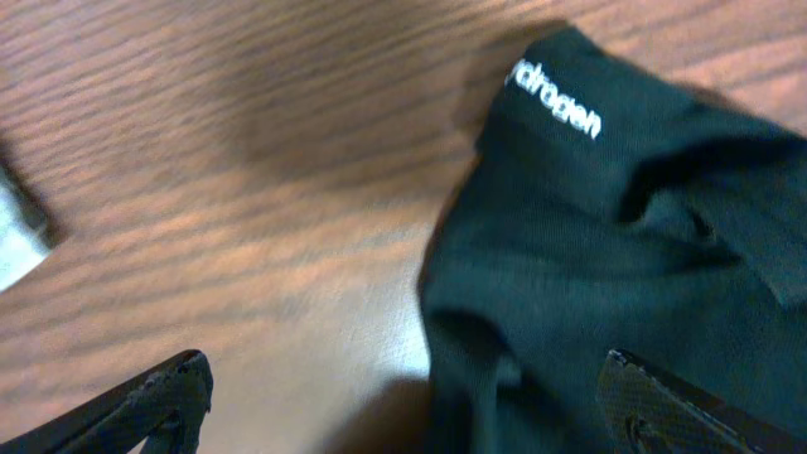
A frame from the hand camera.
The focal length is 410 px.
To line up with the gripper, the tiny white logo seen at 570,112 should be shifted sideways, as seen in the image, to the left.
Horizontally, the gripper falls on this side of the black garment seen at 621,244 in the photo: left
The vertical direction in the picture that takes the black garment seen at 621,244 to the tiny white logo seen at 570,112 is up.
